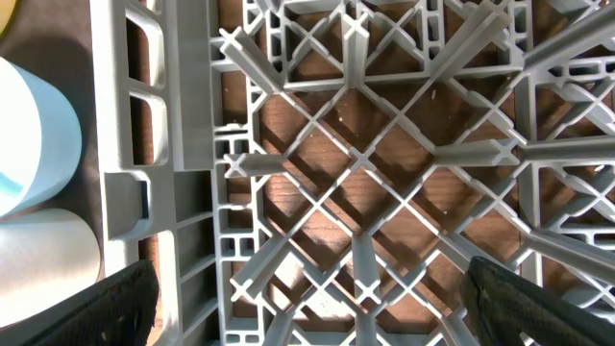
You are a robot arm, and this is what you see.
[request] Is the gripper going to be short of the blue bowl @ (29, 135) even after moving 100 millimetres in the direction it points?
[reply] yes
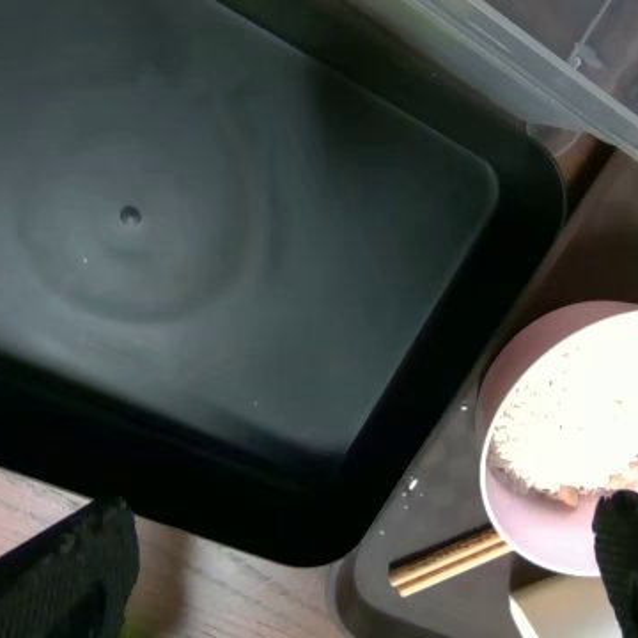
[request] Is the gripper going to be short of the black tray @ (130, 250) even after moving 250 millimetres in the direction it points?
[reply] no
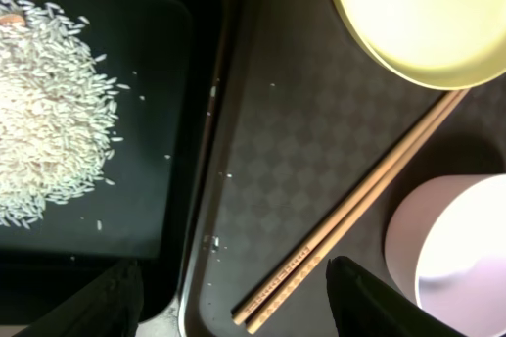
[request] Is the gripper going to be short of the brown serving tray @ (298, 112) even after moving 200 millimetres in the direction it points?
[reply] no
